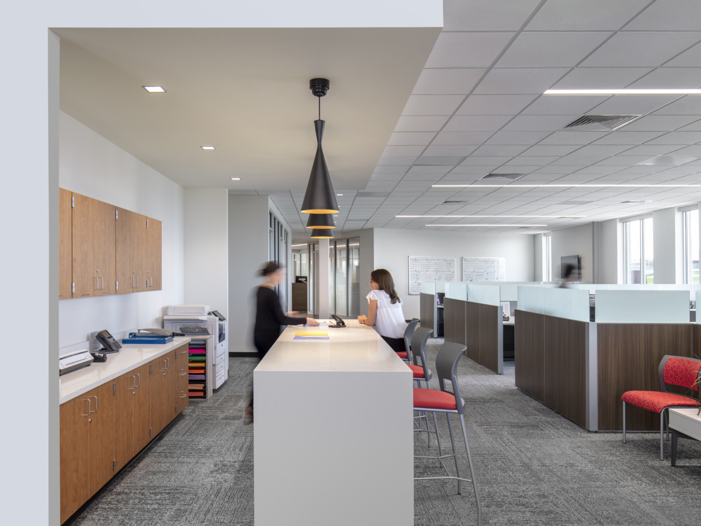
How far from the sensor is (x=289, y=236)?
1468cm

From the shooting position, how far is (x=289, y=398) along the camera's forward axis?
250cm

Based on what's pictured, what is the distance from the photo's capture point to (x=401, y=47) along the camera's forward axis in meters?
2.43

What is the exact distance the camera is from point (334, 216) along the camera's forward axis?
37.5 ft

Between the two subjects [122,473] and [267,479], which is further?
[122,473]

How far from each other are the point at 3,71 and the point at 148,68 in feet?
2.52

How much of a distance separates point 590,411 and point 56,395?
14.1 ft

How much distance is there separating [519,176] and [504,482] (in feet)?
15.6

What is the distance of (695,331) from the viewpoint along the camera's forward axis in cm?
436

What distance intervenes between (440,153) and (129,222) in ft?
11.1

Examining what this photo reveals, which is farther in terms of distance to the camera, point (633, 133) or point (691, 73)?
point (633, 133)

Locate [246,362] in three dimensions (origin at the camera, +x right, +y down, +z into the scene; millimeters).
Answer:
(-1664, 1591, 7787)

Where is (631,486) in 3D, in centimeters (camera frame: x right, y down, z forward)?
(196, 155, 326)

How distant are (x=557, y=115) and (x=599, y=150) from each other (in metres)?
1.55

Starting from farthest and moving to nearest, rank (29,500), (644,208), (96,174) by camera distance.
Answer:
(644,208) → (96,174) → (29,500)

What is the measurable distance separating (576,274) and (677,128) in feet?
27.9

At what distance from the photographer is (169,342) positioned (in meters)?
4.77

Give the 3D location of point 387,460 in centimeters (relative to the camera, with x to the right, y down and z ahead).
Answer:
(19, 103, 250)

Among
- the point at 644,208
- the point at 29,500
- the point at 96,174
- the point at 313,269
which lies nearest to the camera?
the point at 29,500

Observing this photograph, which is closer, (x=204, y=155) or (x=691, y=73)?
(x=691, y=73)

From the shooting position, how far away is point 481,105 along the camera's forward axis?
4.00 metres

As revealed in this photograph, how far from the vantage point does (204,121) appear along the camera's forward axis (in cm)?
376

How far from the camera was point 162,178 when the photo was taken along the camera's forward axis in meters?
5.88
